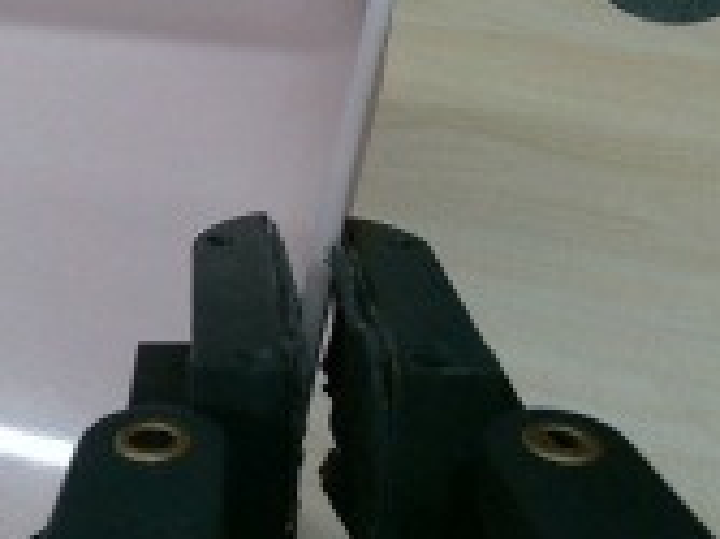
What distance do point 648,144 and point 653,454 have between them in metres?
0.089

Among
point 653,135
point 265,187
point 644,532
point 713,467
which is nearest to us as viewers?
point 644,532

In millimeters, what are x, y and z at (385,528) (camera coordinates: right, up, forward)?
(2, -22, 81)

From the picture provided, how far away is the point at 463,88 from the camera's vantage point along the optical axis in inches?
11.44

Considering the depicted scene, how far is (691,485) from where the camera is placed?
0.235 m

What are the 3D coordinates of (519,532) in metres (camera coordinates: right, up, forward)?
(0.011, -0.018, 0.067)

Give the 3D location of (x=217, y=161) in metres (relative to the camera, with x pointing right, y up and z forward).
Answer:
(-0.026, 0.020, 0.170)

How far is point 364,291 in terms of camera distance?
9.2 centimetres

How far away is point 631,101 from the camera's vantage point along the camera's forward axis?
283 millimetres

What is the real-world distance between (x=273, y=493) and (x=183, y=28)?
11.8 centimetres

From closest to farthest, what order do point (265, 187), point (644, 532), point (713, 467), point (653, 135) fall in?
1. point (644, 532)
2. point (265, 187)
3. point (713, 467)
4. point (653, 135)

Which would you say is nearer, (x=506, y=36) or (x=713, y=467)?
(x=713, y=467)

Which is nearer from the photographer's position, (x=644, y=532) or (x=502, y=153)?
(x=644, y=532)

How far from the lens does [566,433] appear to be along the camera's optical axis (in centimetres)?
7.5

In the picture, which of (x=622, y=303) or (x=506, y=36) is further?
(x=506, y=36)

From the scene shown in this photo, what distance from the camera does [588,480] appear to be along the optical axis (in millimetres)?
70

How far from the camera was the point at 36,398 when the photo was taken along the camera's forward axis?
164mm

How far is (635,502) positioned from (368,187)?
0.214 m

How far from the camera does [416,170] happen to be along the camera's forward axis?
0.279 meters

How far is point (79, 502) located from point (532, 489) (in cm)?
3.1

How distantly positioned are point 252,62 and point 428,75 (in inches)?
5.09

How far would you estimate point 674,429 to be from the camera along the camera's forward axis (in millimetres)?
241

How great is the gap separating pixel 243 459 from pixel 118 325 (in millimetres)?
92
